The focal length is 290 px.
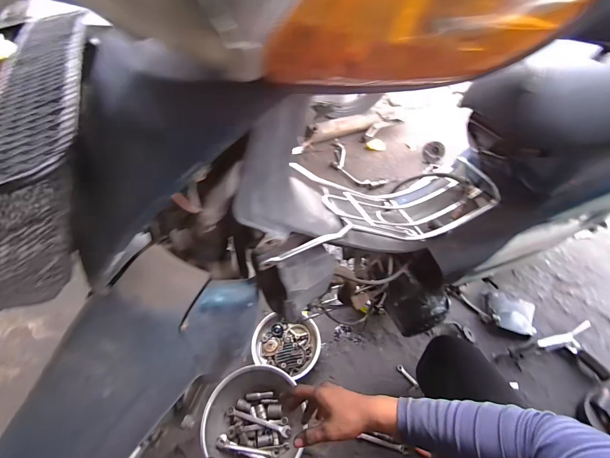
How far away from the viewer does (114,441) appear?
28.1 centimetres

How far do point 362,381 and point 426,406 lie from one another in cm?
48.8

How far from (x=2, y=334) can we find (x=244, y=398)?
2.798ft

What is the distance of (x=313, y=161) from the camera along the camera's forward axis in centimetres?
151.4

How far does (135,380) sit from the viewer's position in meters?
0.28

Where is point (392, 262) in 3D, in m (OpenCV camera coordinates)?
(0.177, 0.068, 0.576)

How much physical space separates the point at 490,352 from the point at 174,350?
97.2 centimetres

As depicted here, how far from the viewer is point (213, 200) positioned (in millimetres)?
230

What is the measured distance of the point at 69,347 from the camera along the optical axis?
0.29m

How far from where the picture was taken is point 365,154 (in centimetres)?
155.7

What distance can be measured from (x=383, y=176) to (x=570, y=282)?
831 millimetres

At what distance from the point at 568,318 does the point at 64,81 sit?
1.36m

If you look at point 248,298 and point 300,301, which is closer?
point 248,298

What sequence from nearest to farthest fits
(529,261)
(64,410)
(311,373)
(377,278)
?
(64,410)
(377,278)
(311,373)
(529,261)

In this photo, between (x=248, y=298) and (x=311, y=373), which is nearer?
(x=248, y=298)

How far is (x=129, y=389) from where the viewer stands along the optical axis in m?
0.28

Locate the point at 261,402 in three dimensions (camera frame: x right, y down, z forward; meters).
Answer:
(-0.122, 0.493, 0.810)

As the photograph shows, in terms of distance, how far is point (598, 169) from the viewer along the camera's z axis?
48.0 centimetres

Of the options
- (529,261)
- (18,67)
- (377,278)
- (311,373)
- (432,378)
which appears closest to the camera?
(18,67)

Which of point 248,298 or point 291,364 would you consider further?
point 291,364

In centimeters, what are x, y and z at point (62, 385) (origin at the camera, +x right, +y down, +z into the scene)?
(-23.4, 15.0, 27.5)

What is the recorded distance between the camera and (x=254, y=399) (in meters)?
0.81

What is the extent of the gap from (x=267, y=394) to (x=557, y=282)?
3.576 feet
